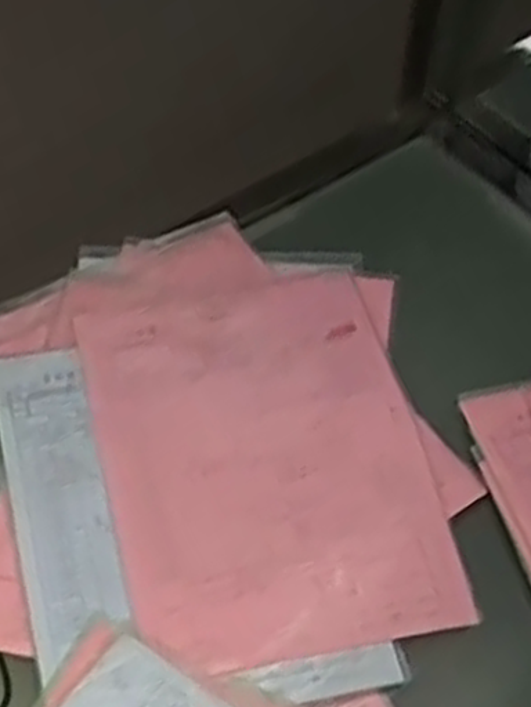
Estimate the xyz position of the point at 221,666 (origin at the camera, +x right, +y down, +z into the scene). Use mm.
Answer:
(-26, 190, 625)

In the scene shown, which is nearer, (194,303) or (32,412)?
(32,412)

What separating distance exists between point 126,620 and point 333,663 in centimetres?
13.0

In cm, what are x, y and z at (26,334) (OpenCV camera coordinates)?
(-17.3, -1.3, 77.4)

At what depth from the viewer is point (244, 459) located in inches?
28.34

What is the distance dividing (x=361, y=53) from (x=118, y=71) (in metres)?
0.246

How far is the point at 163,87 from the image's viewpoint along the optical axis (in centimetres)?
102.2

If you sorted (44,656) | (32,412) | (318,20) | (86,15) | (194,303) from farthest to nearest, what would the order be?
(86,15), (318,20), (194,303), (32,412), (44,656)

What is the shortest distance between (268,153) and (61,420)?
386 mm

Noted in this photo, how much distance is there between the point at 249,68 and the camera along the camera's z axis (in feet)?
3.211

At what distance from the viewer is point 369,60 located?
91.3 centimetres

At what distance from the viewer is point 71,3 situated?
40.07 inches

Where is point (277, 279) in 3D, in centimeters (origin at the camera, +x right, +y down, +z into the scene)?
(0.9, -5.5, 82.9)

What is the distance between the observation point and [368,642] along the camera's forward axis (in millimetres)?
644

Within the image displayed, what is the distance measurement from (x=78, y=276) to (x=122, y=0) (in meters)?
0.319

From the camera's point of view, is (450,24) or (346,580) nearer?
(346,580)

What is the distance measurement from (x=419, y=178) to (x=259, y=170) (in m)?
0.168

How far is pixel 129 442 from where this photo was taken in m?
0.724

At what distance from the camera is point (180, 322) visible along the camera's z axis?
2.633 ft

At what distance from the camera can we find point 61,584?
650 millimetres

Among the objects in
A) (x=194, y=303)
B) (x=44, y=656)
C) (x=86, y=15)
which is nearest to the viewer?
(x=44, y=656)

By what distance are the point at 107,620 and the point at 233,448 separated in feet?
0.508

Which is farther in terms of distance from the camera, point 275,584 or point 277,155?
point 277,155
